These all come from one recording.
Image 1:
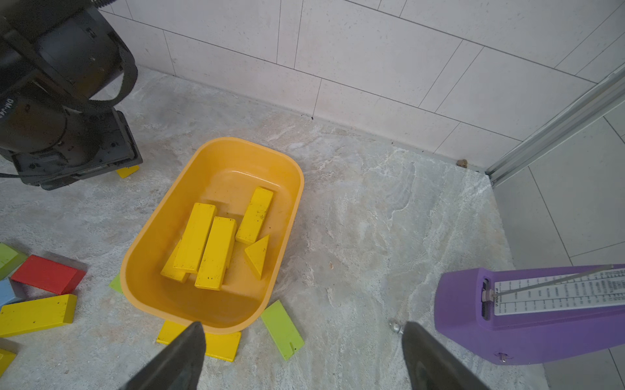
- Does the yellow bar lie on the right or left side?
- Left
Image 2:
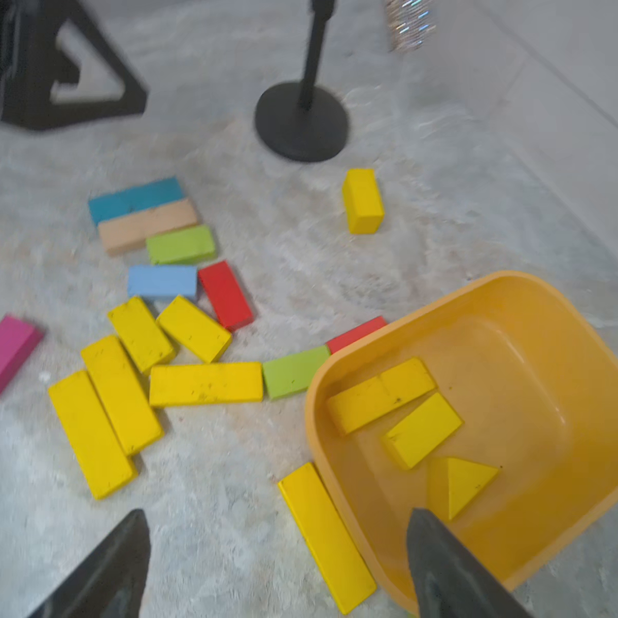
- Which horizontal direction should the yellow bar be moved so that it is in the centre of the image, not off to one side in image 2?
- Right
